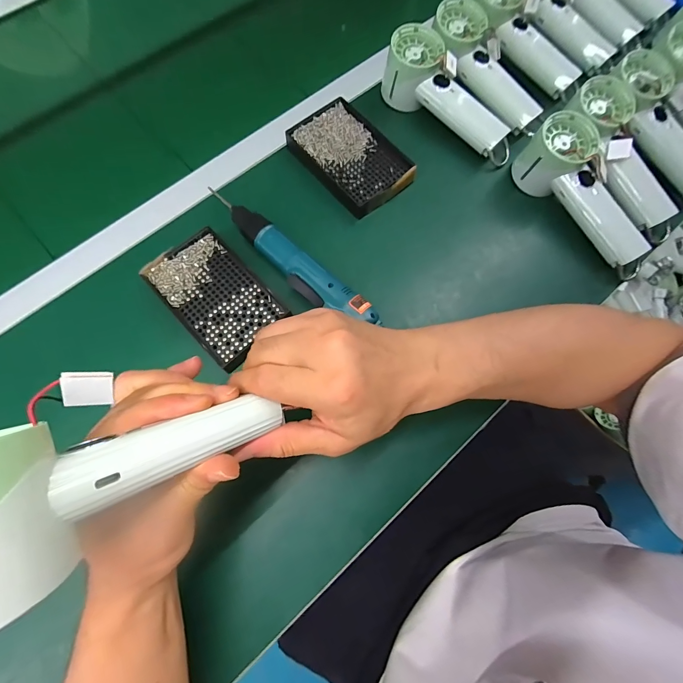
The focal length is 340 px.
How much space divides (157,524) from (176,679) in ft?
0.471

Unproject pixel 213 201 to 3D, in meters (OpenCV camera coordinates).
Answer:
(-0.148, -0.162, 0.392)

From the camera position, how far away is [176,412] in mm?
179

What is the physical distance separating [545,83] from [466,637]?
0.644 meters

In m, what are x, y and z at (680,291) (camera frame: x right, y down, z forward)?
(0.796, -0.118, 0.793)

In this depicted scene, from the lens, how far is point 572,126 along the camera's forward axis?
1.212 feet

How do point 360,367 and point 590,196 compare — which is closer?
point 360,367

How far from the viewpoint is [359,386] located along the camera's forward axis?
189 millimetres

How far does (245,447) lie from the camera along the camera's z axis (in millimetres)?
203

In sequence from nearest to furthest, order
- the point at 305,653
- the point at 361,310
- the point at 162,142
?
1. the point at 361,310
2. the point at 305,653
3. the point at 162,142

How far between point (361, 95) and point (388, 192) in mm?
163

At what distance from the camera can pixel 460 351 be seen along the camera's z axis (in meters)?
0.242

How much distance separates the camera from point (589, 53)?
45.5 centimetres

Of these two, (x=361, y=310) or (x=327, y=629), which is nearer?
(x=361, y=310)

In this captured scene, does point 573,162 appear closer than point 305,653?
Yes

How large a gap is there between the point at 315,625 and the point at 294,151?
62.3 cm

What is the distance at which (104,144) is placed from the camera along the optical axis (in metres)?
0.465

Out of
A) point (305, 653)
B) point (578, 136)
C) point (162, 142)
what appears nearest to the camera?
point (578, 136)

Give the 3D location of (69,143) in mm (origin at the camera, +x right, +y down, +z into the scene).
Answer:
(-357, -261, 444)

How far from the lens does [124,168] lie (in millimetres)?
486

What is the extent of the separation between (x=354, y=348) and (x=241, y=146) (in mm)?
350

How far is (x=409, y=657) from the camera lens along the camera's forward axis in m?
0.313

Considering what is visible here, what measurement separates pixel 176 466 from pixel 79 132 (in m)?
0.512
